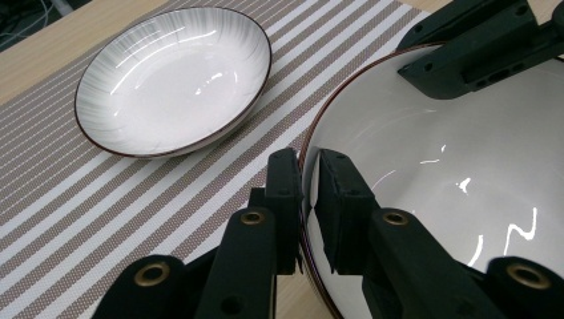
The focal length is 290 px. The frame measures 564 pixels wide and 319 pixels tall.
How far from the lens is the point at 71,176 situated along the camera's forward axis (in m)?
0.254

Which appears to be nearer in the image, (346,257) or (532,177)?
(346,257)

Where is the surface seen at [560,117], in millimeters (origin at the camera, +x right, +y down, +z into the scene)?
(106, -16, 109)

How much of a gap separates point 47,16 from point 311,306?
2.137m

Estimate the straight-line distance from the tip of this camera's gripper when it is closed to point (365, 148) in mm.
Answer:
33

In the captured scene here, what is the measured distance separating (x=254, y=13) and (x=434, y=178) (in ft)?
0.933

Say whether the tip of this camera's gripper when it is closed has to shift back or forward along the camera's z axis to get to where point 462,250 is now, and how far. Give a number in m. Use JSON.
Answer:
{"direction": "forward", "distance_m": 0.021}

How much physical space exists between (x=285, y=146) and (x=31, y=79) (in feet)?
1.045

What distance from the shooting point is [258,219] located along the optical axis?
0.219 feet

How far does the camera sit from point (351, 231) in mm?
72

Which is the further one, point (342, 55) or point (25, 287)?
point (342, 55)

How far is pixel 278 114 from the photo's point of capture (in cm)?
25.7

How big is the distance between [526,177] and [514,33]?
74mm

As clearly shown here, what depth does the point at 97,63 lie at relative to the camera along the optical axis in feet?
0.920

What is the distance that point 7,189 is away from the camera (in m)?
0.256

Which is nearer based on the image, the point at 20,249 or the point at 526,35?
the point at 526,35

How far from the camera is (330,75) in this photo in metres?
0.273

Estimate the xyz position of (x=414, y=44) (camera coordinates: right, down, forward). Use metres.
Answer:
(0.046, -0.040, 0.101)

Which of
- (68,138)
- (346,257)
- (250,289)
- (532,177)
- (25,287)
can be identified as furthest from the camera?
(68,138)

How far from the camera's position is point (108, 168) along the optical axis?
25.3 cm

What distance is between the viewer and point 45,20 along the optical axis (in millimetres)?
1581

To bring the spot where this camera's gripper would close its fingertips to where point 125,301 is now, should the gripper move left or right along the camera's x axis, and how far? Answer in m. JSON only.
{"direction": "left", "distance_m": 0.037}

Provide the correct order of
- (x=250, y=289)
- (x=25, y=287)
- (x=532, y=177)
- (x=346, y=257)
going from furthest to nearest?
(x=25, y=287), (x=532, y=177), (x=346, y=257), (x=250, y=289)

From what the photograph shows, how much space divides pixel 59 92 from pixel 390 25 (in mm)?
362

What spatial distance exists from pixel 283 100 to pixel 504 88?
178 mm

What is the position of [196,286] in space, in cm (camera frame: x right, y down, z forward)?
(-1.9, 2.8, 6.3)

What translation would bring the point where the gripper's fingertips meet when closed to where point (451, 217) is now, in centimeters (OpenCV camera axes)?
(7.3, 2.1, 2.6)
